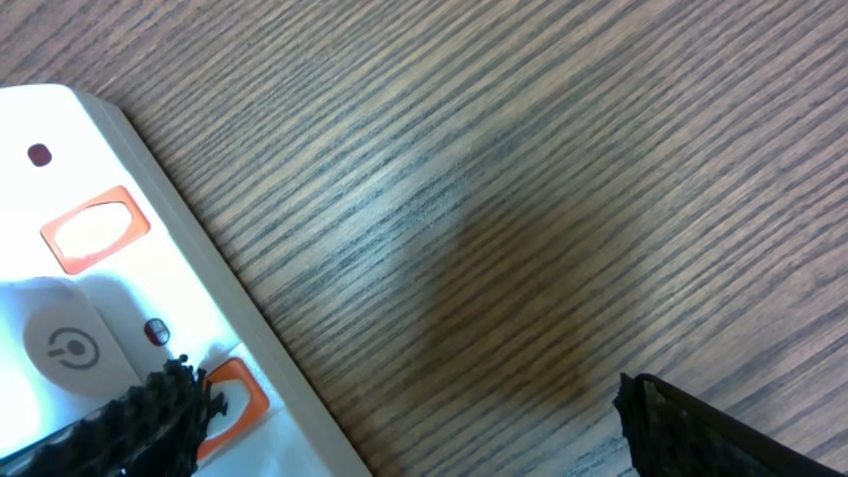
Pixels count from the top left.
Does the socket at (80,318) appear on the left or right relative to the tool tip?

left

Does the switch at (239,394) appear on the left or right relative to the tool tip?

left

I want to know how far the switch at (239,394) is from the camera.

104 millimetres

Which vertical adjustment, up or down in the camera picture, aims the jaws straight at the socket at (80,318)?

up

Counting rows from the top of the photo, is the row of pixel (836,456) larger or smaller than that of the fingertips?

larger

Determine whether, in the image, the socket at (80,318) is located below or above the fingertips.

above

